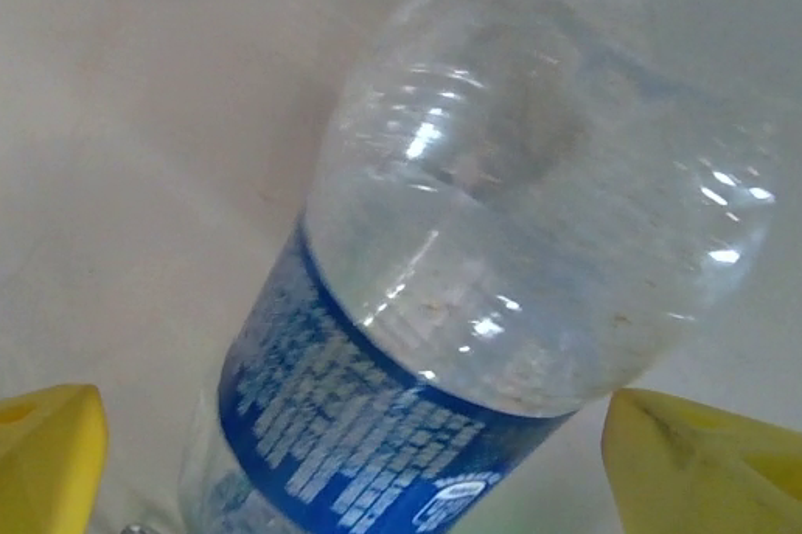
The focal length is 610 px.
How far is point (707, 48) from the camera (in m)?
0.107
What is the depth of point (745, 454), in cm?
7.0
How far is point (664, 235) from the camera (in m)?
0.110
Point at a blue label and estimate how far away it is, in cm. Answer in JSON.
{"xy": [369, 455], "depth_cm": 9.0}
